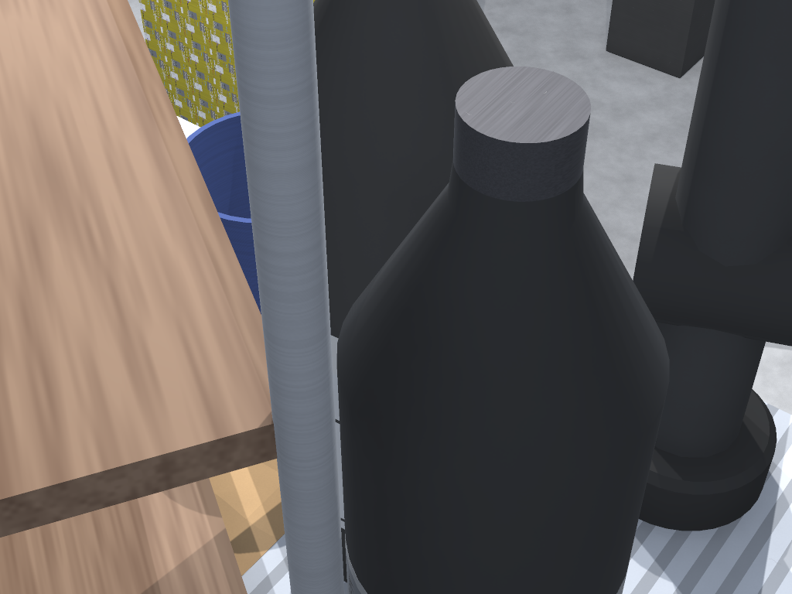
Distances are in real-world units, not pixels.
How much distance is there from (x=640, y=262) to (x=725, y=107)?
79 mm

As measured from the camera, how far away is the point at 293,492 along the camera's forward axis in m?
0.278

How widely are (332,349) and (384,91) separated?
10.9 centimetres

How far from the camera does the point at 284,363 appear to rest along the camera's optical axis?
249mm

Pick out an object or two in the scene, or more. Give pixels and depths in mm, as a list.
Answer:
- bottle (500, 370): 284 mm

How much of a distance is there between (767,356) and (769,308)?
4.895ft

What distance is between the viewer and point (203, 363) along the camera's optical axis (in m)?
0.281

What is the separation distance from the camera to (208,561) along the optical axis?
53.7 cm

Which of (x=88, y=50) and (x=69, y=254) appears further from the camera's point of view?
(x=88, y=50)

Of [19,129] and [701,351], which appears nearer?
[19,129]

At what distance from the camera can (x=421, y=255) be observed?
29.2cm

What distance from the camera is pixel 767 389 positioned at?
184.6cm

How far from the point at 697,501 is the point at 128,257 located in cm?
32.6

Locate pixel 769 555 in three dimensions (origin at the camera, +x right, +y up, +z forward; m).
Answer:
(0.170, -0.118, 0.553)

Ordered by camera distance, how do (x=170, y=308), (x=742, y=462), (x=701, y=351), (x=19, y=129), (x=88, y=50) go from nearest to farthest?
(x=170, y=308)
(x=19, y=129)
(x=88, y=50)
(x=701, y=351)
(x=742, y=462)

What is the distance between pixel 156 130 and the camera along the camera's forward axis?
1.143 feet

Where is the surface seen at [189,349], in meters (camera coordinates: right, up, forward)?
(-0.048, -0.012, 0.284)

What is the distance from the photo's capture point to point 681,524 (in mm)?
555
